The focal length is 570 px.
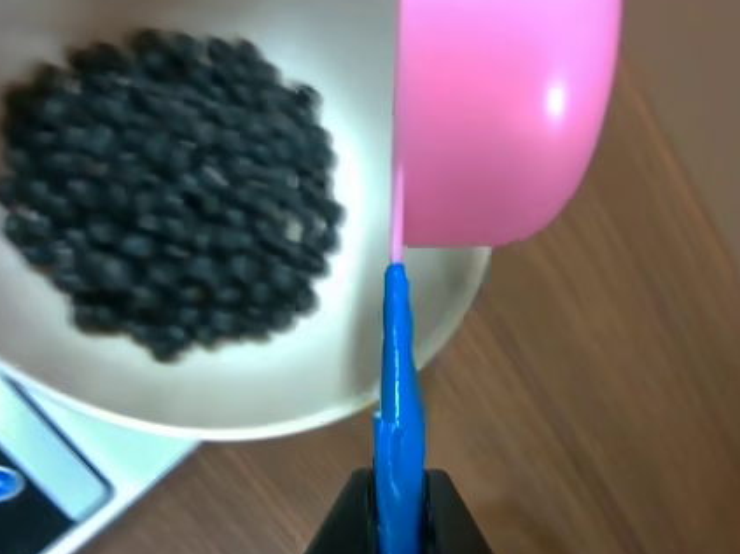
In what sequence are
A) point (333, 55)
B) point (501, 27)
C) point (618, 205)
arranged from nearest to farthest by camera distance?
1. point (501, 27)
2. point (333, 55)
3. point (618, 205)

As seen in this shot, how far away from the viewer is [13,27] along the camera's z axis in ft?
0.565

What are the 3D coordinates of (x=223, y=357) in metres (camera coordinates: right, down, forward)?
(-0.049, 0.027, 0.193)

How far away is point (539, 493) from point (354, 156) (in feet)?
0.694

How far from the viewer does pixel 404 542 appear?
72 mm

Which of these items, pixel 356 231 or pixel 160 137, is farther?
pixel 356 231

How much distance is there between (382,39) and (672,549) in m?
0.356

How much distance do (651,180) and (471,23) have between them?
0.352m

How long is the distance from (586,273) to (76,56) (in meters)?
0.289

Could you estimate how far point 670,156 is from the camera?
407 mm

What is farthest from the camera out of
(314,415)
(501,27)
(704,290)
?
(704,290)

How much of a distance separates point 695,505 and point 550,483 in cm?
13.6

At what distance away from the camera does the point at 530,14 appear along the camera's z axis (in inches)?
3.65

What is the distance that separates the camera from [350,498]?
0.261 ft

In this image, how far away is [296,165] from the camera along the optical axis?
0.725 ft

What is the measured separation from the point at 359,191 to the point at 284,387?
0.093 m

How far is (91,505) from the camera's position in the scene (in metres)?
0.195

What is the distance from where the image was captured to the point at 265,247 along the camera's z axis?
0.210m

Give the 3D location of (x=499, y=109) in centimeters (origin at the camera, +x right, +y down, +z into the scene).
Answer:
(2.3, -2.9, 9.8)

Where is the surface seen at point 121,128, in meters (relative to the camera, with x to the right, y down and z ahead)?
(-0.081, -0.049, 0.191)

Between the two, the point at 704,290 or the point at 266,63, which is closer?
the point at 266,63

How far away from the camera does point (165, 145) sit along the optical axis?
0.193 meters

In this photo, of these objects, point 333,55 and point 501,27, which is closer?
point 501,27
